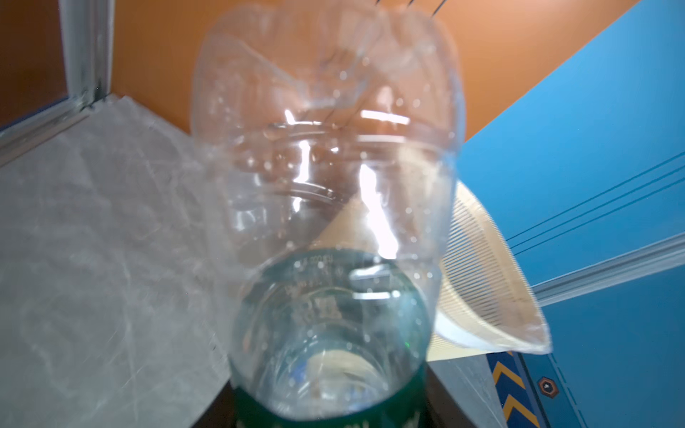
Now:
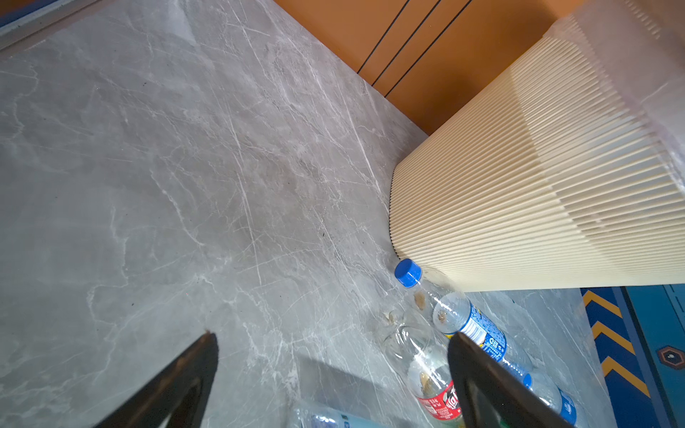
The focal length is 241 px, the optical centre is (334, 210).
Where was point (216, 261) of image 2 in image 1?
[86, 409]
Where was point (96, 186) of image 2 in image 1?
out of view
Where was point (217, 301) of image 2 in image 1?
out of view
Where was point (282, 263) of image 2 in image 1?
[164, 391]
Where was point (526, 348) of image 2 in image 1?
hidden
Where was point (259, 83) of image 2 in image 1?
[159, 211]
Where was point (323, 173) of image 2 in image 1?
[219, 285]
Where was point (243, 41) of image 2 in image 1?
[146, 174]
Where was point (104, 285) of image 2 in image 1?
out of view
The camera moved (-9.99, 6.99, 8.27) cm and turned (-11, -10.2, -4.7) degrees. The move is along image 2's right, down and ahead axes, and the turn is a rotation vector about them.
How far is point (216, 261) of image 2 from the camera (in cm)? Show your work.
Match in image 1: (86, 409)
Lens distortion: small, but non-square pixels can throw off triangulation
Depth by eye ≈ 23.2 cm
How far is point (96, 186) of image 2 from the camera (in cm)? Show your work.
Match in image 1: out of view, so can't triangulate
Depth by eye ≈ 20.6 cm
